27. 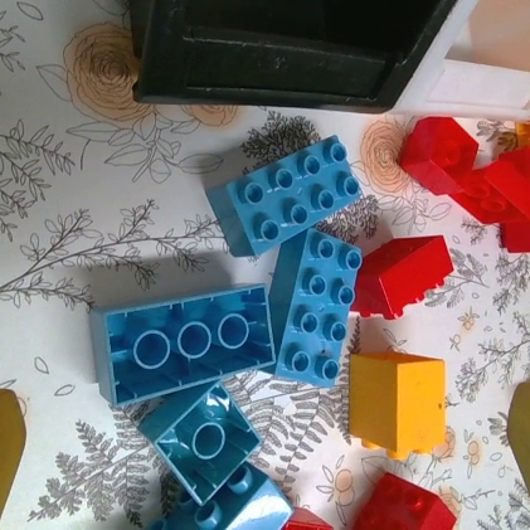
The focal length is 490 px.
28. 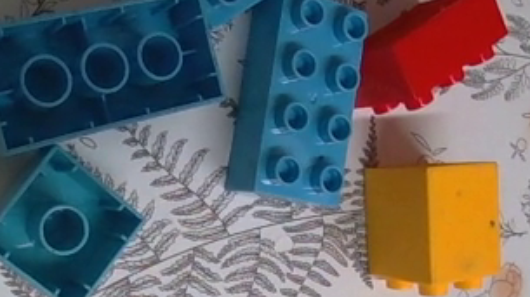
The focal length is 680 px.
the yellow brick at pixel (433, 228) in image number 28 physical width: 4 centimeters
